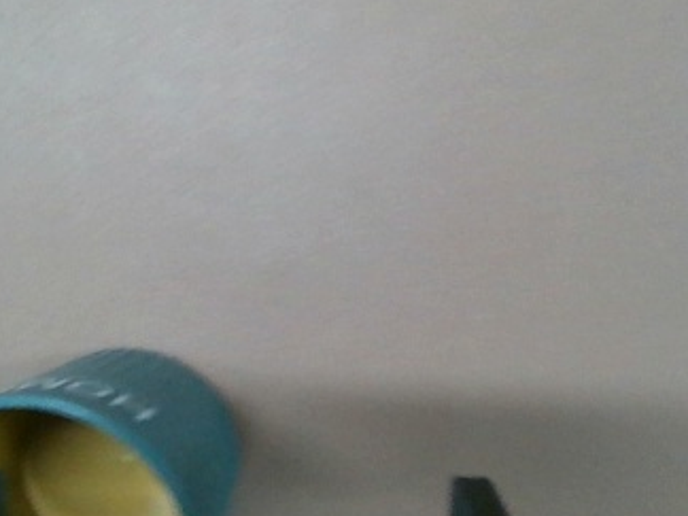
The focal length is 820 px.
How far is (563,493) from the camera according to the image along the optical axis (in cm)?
28.4

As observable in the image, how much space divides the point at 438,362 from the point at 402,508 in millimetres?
51

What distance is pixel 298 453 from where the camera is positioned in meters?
0.283

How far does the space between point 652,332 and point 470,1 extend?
4.98 inches

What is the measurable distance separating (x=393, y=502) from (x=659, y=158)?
14.6 centimetres

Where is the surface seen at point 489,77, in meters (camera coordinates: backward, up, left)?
(-0.278, 0.061, -0.049)

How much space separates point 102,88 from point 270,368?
0.113 m

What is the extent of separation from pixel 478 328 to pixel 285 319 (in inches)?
2.56

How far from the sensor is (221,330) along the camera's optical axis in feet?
0.924

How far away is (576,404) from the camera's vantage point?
283 millimetres

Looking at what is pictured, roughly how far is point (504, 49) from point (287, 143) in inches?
3.15

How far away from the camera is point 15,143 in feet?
0.915

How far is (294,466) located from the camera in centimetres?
28.4

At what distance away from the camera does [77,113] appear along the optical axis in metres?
0.279

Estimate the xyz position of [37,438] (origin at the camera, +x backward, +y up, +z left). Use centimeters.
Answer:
(-28.1, -6.2, 10.6)

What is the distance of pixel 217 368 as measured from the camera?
28.2 cm

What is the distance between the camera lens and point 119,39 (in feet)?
0.911

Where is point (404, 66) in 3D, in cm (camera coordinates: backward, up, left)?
(-27.8, 6.5, -2.0)
